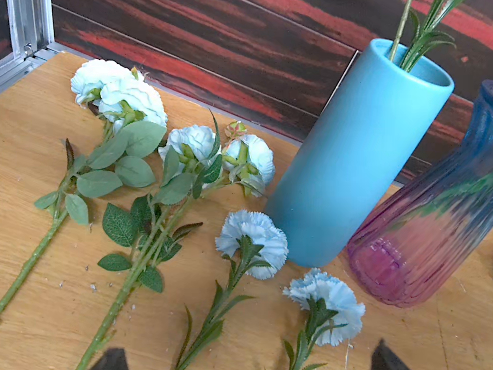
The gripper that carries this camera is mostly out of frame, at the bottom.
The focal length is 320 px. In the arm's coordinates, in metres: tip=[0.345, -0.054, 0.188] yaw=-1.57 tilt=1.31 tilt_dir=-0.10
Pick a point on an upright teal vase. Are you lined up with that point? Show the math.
Upright teal vase: at (351, 168)
Going straight down, the gripper lands: below the picture
Gap right in the picture ≈ 0.114 m
Gap up in the picture ≈ 0.169 m
Picture right, in the arm's axes = (cos(yaw), sin(yaw)) = (cos(-1.57), sin(-1.57)) = (0.001, -1.000)
Picture up, in the arm's axes = (-sin(yaw), cos(yaw)) = (1.000, 0.001)
Move = gap right · picture right + gap up · picture up = 0.114 · (0.001, -1.000) + 0.169 · (1.000, 0.001) = (0.169, -0.114) m
Target = tip + move = (0.345, -0.054) + (0.169, -0.114) = (0.514, -0.168) m
Length of the move = √(0.169² + (-0.114)²) = 0.204 m
Lined up (within 0.02 m)? 0.204 ≥ 0.02, so no
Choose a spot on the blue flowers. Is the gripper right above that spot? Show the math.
Blue flowers: at (254, 238)
Going straight down, the gripper lands: below the picture
Gap right in the picture ≈ 0.062 m
Gap up in the picture ≈ 0.153 m
Picture right, in the arm's axes = (cos(yaw), sin(yaw)) = (cos(-1.57), sin(-1.57)) = (0.001, -1.000)
Picture up, in the arm's axes = (-sin(yaw), cos(yaw)) = (1.000, 0.001)
Move = gap right · picture right + gap up · picture up = 0.062 · (0.001, -1.000) + 0.153 · (1.000, 0.001) = (0.153, -0.062) m
Target = tip + move = (0.345, -0.054) + (0.153, -0.062) = (0.498, -0.116) m
Length of the move = √(0.153² + (-0.062)²) = 0.165 m
Lined up (within 0.02 m)? 0.165 ≥ 0.02, so no
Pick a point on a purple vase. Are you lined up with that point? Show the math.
Purple vase: at (455, 227)
Going straight down, the gripper lands: below the picture
Gap right in the picture ≈ 0.226 m
Gap up in the picture ≈ 0.150 m
Picture right, in the arm's axes = (cos(yaw), sin(yaw)) = (cos(-1.57), sin(-1.57)) = (0.001, -1.000)
Picture up, in the arm's axes = (-sin(yaw), cos(yaw)) = (1.000, 0.001)
Move = gap right · picture right + gap up · picture up = 0.226 · (0.001, -1.000) + 0.150 · (1.000, 0.001) = (0.150, -0.226) m
Target = tip + move = (0.345, -0.054) + (0.150, -0.226) = (0.495, -0.280) m
Length of the move = √(0.150² + (-0.226)²) = 0.271 m
Lined up (within 0.02 m)? 0.271 ≥ 0.02, so no
